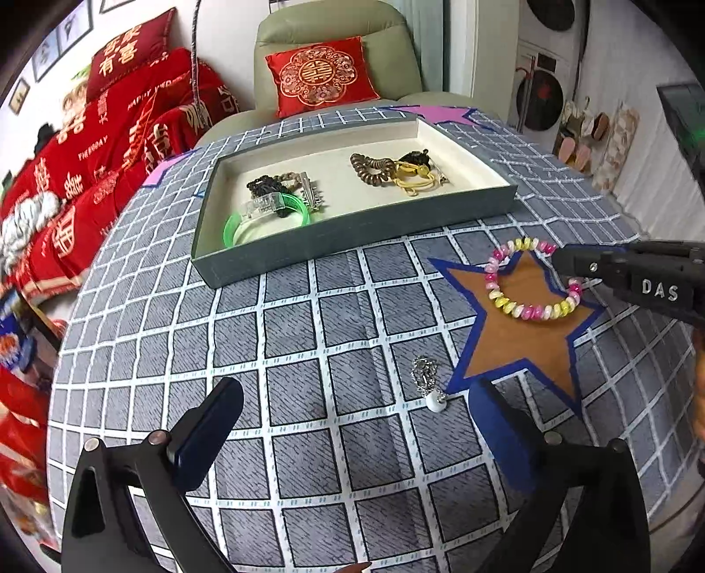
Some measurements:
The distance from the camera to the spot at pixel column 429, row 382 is 150 millimetres.
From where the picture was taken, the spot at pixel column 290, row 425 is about 140 millimetres away.
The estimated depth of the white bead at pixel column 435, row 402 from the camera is 143 millimetres.
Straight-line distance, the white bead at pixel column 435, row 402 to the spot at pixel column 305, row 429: 75 millimetres.
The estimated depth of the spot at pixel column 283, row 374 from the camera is 158 millimetres.
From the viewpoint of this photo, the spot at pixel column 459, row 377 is 150 millimetres away.
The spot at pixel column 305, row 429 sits 139 millimetres from the camera.
